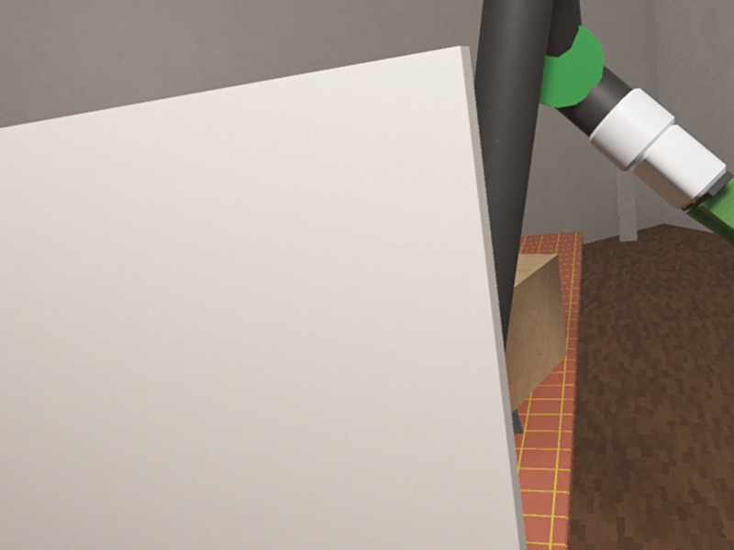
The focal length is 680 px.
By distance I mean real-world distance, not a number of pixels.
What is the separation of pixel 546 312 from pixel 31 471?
78.1 centimetres

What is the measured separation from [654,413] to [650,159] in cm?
179.5

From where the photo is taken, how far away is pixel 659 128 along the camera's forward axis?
59.0 cm

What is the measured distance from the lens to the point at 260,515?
1.122ft

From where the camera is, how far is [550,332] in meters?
1.029

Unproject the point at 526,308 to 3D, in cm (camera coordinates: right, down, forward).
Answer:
(22.3, 4.7, 95.7)

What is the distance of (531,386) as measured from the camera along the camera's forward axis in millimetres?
982

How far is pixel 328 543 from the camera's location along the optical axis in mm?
334

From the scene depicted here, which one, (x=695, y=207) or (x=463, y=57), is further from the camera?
(x=695, y=207)

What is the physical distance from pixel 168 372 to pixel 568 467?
59.1 cm

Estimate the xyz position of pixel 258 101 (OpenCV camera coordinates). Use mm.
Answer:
(-44, -70, 275)

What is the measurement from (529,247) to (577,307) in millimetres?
484

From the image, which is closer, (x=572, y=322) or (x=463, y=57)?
(x=463, y=57)

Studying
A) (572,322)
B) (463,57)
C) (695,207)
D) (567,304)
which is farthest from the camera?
(567,304)

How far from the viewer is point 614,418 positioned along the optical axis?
2.176m

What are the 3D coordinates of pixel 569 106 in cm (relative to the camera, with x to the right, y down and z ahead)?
(18.5, -15.4, 62.2)

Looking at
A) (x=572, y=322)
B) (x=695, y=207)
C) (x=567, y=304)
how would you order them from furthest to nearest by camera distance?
(x=567, y=304) > (x=572, y=322) > (x=695, y=207)

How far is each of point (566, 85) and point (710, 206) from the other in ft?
0.531

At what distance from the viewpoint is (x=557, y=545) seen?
667mm

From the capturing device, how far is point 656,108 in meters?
0.599

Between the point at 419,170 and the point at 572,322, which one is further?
the point at 572,322

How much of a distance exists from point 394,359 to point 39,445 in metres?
0.216

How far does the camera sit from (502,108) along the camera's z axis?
0.543 m
